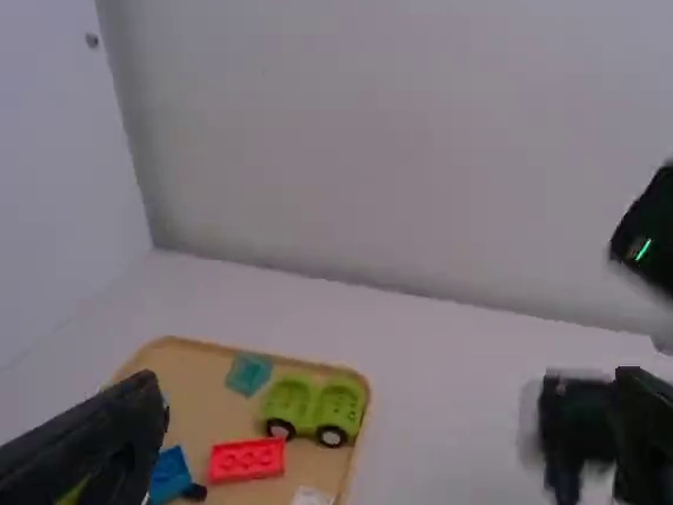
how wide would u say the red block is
0.034 m.
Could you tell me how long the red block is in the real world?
0.064 m.
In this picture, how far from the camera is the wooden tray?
0.492 m.
